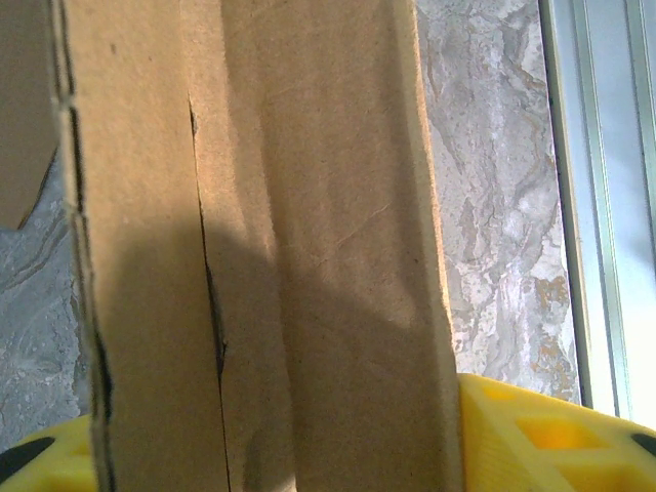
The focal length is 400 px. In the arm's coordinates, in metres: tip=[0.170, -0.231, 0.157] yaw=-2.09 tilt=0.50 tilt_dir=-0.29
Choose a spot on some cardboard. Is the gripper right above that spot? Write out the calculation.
Cardboard: pixel (244, 146)
Spot straight below the gripper: (338, 397)
Error right in the image ≈ -0.019 m
Error up in the image ≈ 0.057 m
Image right, in the arm's axes = (cos(yaw), sin(yaw)) = (cos(-2.09), sin(-2.09)) = (-0.496, -0.868)
Image up, in the arm's axes = (-sin(yaw), cos(yaw)) = (0.868, -0.496)
Move = error right · image right + error up · image up = -0.019 · (-0.496, -0.868) + 0.057 · (0.868, -0.496) = (0.059, -0.012) m
Target = tip + move = (0.170, -0.231) + (0.059, -0.012) = (0.229, -0.243) m
Distance to move = √(0.059² + (-0.012)²) = 0.060 m
Lined up (within 0.02 m)? 0.060 ≥ 0.02, so no
